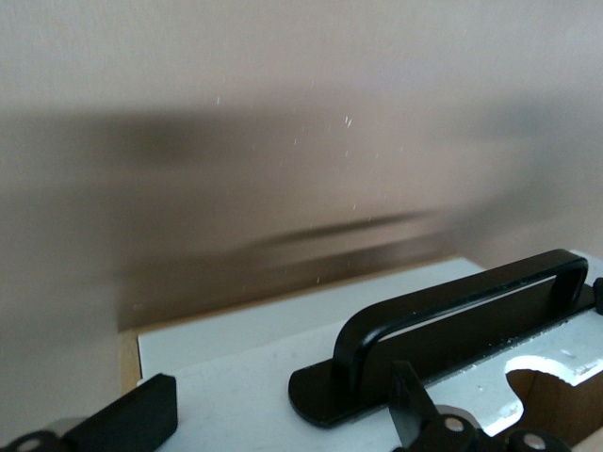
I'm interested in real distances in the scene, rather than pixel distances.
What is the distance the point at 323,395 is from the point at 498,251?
1.263 feet

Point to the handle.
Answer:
(452, 316)

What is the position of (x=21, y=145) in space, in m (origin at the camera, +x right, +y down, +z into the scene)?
(-0.151, -0.045, 0.193)

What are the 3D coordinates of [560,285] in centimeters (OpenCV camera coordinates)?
(16.1, 3.5, 22.8)

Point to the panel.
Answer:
(236, 348)

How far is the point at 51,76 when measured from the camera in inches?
7.39

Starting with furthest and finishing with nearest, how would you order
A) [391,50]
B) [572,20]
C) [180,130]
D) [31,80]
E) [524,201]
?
[524,201] → [572,20] → [391,50] → [180,130] → [31,80]

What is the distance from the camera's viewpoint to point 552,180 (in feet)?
1.486

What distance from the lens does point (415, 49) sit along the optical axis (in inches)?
11.23

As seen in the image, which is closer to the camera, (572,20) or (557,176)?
(572,20)

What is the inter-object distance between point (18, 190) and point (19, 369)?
0.123 meters

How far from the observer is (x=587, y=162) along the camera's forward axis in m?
0.474

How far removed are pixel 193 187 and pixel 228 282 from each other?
0.084 m

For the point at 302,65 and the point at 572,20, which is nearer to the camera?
the point at 302,65

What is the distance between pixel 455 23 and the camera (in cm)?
29.3

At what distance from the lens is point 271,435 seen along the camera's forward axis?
149mm

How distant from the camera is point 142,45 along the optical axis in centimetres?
20.1

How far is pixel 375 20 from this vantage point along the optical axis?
0.853 feet

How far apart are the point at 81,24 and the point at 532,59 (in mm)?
380
